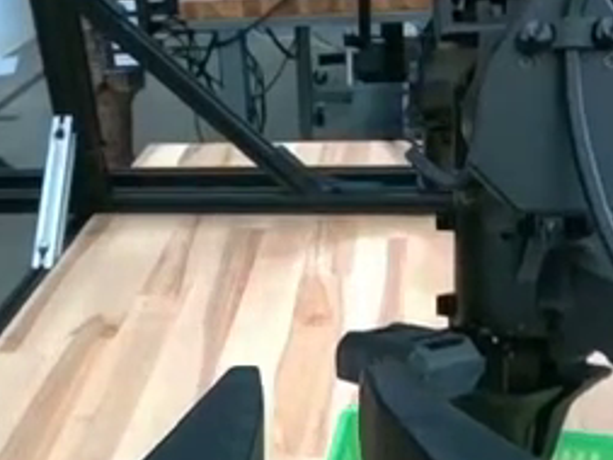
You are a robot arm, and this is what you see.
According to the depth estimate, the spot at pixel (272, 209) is 0.781 m from the camera.
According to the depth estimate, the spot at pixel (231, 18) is 1.748 m from the camera.
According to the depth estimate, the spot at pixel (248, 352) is 0.580 m from the camera.
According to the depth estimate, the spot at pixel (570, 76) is 0.267 m from the camera.
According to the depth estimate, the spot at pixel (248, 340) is 0.596 m from the camera.
